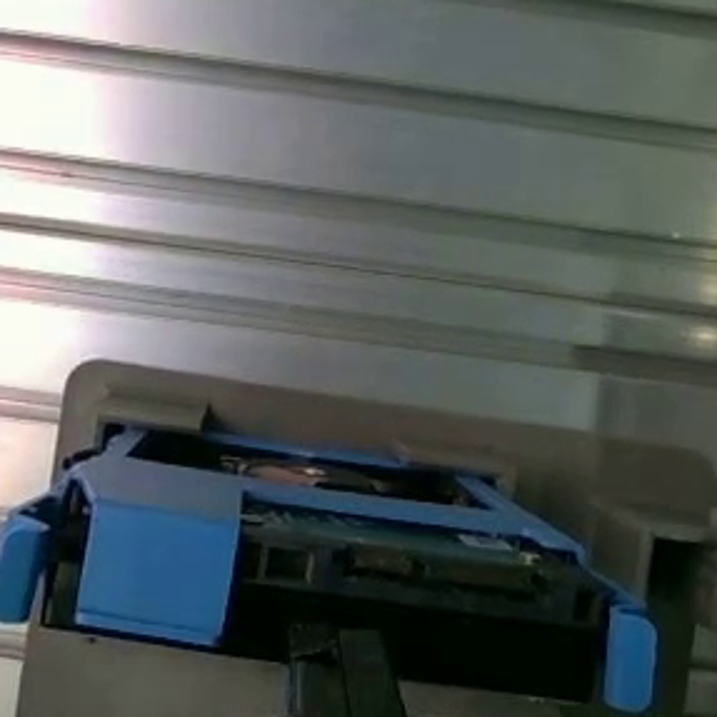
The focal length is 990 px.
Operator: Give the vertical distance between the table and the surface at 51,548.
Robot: approximately 6.1 inches
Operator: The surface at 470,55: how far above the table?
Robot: approximately 0.0 inches
